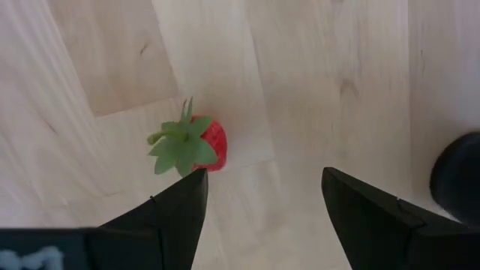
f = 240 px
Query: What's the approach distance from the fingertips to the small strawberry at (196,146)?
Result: Approx. 0.008 metres.
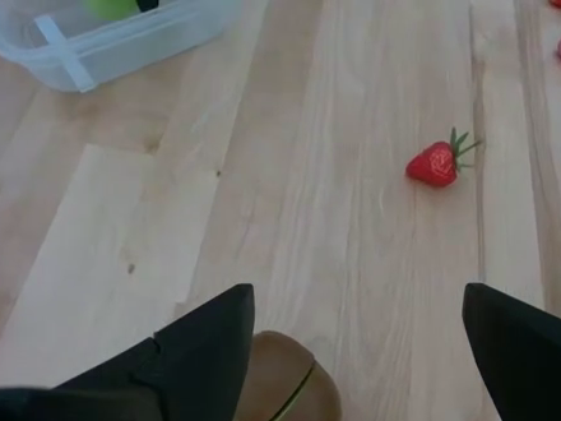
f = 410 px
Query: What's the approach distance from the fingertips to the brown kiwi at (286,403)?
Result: Approx. 0.057 metres.
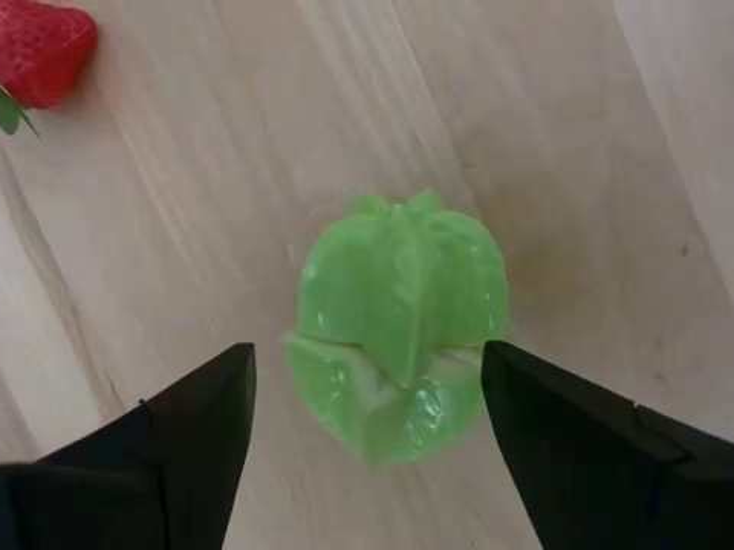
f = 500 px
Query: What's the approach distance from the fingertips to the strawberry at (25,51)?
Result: Approx. 0.058 metres.
